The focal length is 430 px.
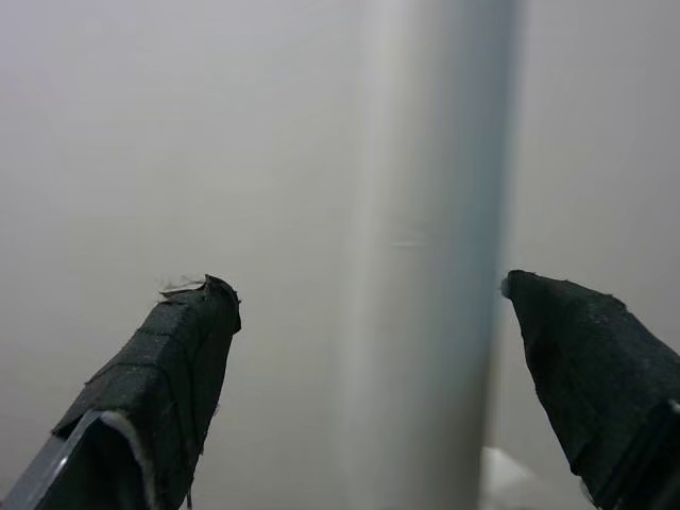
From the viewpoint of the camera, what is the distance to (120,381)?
0.065 metres

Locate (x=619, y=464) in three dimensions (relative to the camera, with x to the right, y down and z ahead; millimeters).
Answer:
(44, 32, 66)

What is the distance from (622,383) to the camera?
6.7 centimetres

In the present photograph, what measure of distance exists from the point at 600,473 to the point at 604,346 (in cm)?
2.0

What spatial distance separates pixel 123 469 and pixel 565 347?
76 mm

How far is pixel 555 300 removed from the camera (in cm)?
8.4

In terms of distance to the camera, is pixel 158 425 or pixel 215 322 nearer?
pixel 158 425

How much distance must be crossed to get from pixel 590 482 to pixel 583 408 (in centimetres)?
1.2

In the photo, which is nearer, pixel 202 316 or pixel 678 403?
pixel 678 403

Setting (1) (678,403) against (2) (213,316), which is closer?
(1) (678,403)

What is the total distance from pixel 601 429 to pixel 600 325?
17mm

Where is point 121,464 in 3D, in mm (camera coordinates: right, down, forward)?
(-31, 30, 62)

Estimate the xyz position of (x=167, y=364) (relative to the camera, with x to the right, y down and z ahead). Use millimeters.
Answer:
(-27, 17, 68)

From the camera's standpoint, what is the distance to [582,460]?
0.074m

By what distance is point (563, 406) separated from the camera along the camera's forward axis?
3.15 inches

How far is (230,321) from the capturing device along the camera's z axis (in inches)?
3.81

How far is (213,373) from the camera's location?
0.087 m

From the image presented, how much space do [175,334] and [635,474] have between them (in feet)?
0.247

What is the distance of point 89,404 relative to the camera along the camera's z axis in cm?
6.1

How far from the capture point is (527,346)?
0.302 ft

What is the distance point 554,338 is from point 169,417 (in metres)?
0.071
